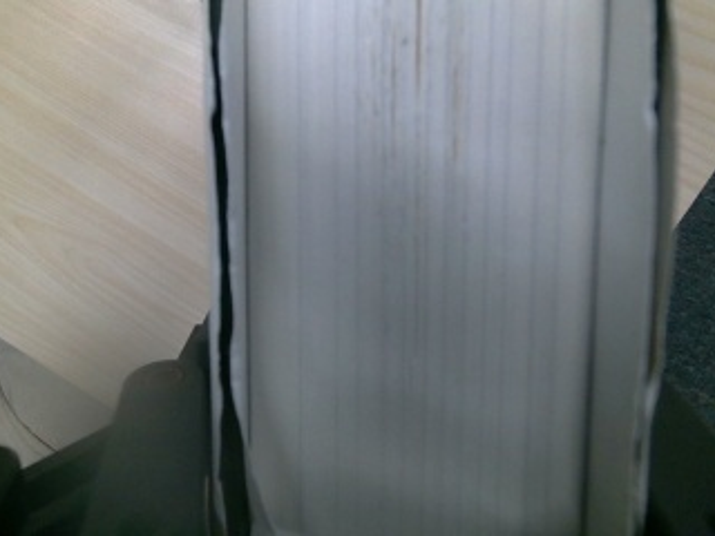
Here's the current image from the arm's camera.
Tell me the distance from the camera to point (195, 286). -> 28.8 centimetres
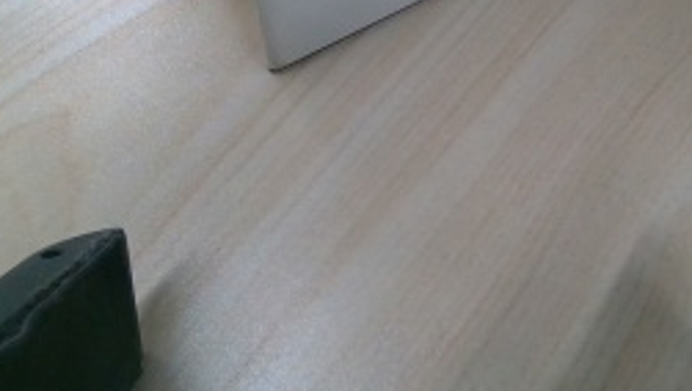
Tell me the distance from the camera to point (475, 375). -> 9.5 centimetres
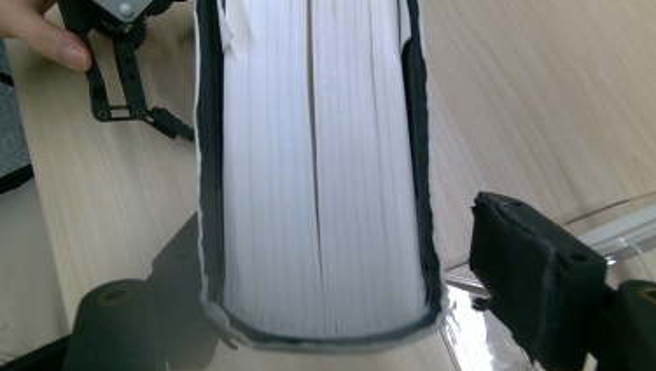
Tell me the distance from the camera to point (478, 21). -> 29.9 centimetres
